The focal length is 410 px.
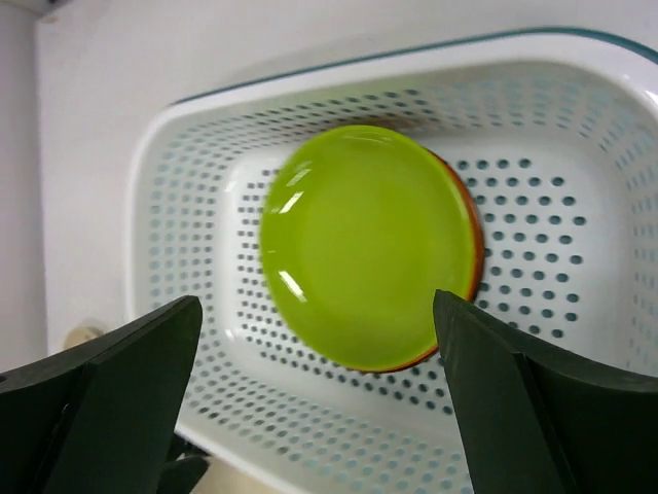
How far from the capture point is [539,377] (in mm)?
75

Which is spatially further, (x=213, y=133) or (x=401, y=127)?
(x=213, y=133)

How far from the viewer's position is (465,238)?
8.29 inches

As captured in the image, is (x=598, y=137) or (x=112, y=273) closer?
(x=598, y=137)

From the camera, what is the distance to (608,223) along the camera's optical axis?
207mm

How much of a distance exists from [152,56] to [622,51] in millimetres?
445

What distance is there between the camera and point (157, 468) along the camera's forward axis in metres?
0.11

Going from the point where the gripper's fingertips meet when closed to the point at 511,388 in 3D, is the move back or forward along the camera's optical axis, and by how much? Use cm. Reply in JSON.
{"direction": "back", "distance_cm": 6.3}

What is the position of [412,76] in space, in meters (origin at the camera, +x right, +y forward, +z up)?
(0.038, 0.187, 0.080)

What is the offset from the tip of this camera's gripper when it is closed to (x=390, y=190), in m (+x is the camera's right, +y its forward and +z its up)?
(0.040, 0.094, 0.054)

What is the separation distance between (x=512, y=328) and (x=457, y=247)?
4.58 inches

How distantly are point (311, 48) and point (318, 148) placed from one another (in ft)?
0.37

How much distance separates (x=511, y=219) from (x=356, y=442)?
0.17 m

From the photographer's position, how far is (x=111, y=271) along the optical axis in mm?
516

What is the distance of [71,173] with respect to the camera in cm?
56.5

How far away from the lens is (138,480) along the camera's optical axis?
10.1 cm

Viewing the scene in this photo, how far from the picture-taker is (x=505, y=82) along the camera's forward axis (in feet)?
0.58

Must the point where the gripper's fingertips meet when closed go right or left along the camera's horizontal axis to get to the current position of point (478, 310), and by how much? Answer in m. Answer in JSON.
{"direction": "right", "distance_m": 0.049}

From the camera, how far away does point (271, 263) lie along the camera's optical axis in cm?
28.9

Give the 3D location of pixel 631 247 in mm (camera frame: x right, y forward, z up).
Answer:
(147, 196, 1)

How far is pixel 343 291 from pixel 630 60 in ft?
0.62

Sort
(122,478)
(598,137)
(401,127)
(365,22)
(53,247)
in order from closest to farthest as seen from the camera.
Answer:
(122,478) < (598,137) < (401,127) < (365,22) < (53,247)

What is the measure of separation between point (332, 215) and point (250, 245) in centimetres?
11.8

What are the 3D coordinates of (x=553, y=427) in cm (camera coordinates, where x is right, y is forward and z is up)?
(3.9, 7.0, -3.1)

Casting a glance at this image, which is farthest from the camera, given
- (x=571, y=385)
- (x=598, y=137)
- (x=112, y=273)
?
(x=112, y=273)

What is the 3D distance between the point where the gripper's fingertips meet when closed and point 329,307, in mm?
127

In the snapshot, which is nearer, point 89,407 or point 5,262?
point 89,407
